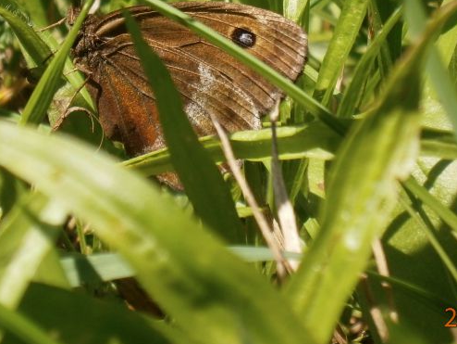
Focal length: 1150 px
Tell which is farther away: the brown butterfly @ column 186, row 68 or the blade of grass crossing wing @ column 187, row 147.
The brown butterfly
The brown butterfly @ column 186, row 68 length?
About 33 mm
